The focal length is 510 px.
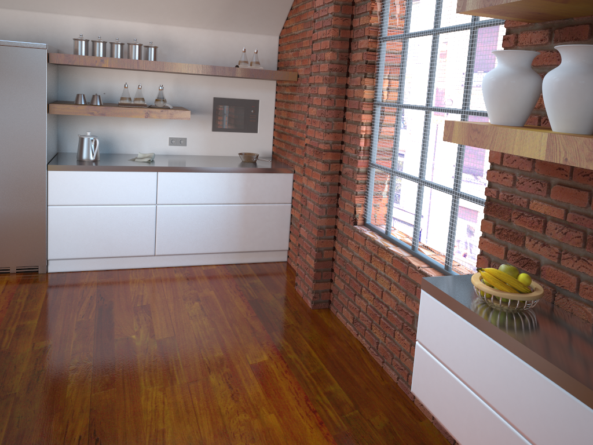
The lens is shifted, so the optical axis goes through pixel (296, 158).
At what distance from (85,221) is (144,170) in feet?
1.96

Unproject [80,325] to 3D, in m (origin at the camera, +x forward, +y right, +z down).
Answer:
(3.20, -1.35, 1.05)

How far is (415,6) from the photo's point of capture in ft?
25.8

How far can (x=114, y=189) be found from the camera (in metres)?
4.07

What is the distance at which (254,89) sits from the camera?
16.5 feet

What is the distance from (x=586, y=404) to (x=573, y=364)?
125mm

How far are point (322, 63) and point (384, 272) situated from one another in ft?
4.97

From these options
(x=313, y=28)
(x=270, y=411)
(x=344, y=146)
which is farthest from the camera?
(x=313, y=28)

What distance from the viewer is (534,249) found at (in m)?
1.88

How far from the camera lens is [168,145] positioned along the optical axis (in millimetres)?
4852

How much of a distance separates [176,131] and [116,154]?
0.58 meters

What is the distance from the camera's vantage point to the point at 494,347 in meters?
1.58

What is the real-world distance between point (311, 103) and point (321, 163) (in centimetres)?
48

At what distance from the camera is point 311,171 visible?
372 cm

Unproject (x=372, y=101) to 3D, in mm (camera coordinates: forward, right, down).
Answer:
(3281, 490, -368)

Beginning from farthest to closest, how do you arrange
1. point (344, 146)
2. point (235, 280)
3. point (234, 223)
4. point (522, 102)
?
point (234, 223) > point (235, 280) > point (344, 146) > point (522, 102)

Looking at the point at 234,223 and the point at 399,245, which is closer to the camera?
the point at 399,245

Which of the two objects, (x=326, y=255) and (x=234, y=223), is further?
(x=234, y=223)

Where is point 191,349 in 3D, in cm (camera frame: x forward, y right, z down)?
(301, -62, 113)

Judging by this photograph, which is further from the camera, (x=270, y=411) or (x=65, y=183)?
(x=65, y=183)

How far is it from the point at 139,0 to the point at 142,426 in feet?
11.0

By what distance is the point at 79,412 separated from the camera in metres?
2.37

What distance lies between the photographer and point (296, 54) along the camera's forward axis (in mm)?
4525
